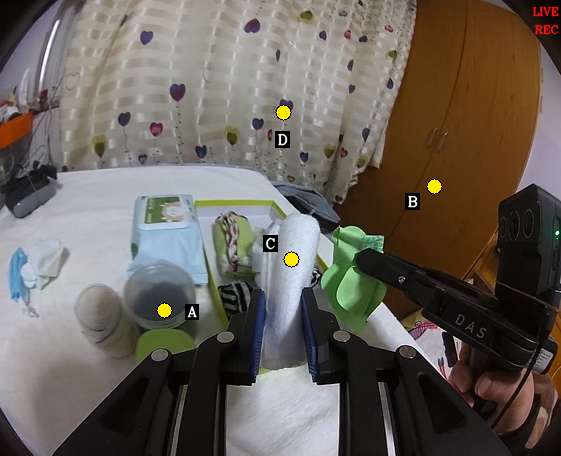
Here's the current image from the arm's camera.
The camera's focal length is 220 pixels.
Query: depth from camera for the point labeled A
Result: Approximately 15.2 cm.
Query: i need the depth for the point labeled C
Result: Approximately 12.4 cm.
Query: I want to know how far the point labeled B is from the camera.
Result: Approximately 72.8 cm.
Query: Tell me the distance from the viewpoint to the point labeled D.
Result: Approximately 80.6 cm.
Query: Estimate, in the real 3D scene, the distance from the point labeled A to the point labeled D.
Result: Approximately 85.6 cm.
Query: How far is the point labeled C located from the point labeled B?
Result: Approximately 89.4 cm.
